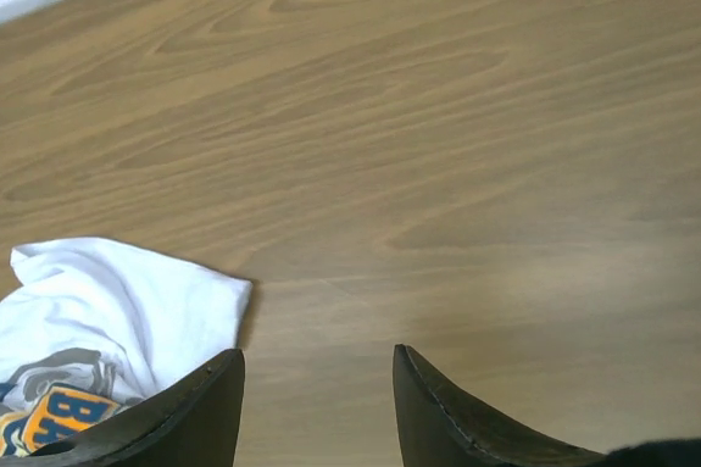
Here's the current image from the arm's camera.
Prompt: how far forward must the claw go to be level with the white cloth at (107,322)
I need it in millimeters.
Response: 141 millimeters

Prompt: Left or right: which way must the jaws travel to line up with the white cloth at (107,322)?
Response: Left

